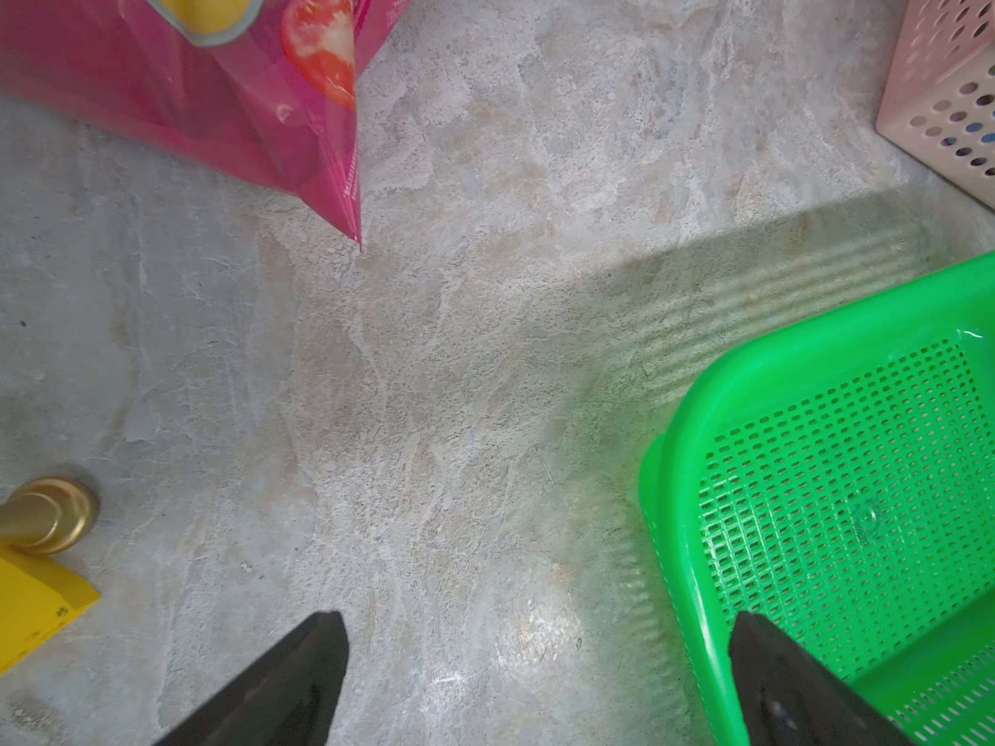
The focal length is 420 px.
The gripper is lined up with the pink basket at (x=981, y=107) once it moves 29.1 centimetres to the right and 11.8 centimetres up.
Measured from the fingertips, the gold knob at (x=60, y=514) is 21.3 centimetres away.
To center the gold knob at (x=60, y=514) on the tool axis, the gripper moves 19.9 centimetres to the left and 3.3 centimetres down.
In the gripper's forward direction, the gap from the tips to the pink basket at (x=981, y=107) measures 26.2 centimetres.
